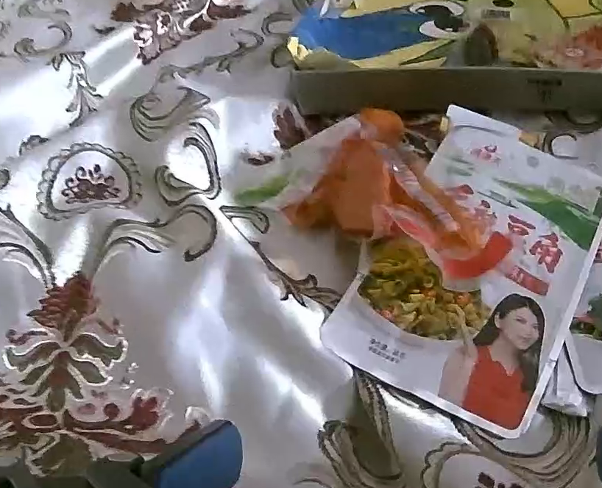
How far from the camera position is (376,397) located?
0.212 metres

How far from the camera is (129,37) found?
42.7 centimetres

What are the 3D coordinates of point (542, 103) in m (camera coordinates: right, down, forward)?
(0.154, -0.096, 0.328)

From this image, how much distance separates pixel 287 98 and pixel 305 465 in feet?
0.849

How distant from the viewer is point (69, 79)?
37.6 cm

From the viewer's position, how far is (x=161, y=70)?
39.8 centimetres

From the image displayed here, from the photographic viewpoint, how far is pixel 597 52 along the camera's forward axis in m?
0.342

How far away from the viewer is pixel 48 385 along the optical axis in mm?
224

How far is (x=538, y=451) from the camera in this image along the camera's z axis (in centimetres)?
19.0

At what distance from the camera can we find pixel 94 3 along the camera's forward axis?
19.93 inches

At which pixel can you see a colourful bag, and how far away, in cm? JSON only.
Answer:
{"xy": [486, 14], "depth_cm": 43.4}

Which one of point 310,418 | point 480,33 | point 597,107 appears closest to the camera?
point 310,418

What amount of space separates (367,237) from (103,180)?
6.46 inches

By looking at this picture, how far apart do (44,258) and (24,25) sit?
12.58 inches

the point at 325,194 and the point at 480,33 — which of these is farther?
the point at 480,33

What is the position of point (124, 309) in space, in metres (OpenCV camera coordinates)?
(-0.079, 0.027, 0.234)

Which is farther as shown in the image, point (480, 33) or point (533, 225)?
point (480, 33)

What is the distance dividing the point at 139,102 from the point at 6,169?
0.105m
